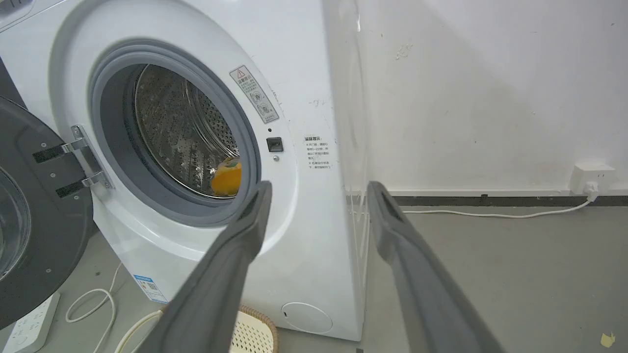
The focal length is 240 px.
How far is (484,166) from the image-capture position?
0.77 m

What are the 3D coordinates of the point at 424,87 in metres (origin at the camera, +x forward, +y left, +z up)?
(0.719, -0.340, 0.263)

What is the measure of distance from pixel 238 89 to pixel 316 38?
0.425ft

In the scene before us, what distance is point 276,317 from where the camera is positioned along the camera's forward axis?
539 millimetres

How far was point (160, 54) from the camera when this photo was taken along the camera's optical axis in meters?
0.33

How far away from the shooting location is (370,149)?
0.85 meters

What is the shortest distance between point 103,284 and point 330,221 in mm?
939

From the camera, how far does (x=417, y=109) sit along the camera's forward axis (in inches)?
29.59

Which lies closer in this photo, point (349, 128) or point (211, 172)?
point (349, 128)

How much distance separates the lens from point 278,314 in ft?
1.74

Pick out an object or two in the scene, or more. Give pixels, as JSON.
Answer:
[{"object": "power strip", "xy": [30, 325]}]

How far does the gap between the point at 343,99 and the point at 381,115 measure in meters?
0.52

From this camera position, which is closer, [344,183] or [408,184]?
[344,183]

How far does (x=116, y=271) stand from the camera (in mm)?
858

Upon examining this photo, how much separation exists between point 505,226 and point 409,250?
2.919 feet

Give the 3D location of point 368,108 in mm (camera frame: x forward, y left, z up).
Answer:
(790, -187, 217)

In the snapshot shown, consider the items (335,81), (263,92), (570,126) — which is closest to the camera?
(335,81)

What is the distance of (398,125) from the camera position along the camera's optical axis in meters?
0.79
